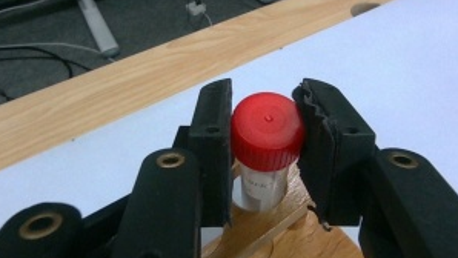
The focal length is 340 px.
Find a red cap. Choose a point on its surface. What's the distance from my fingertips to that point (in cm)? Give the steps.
Where the fingertips would meet: at (263, 119), depth ≈ 11.4 cm
Red cap: at (268, 131), depth ≈ 8.9 cm
Ahead = object depth - fingertip depth = 8.9 - 11.4 = -2.5 cm
Right of the fingertips ≈ -0.1 cm
Down from the fingertips ≈ 0.2 cm
Distance = √(ahead² + right² + down²) = √((-2.5)² + (-0.1)² + 0.2²) = 2.5 cm
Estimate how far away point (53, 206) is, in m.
0.06
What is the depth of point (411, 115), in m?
0.26
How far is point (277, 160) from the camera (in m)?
0.09
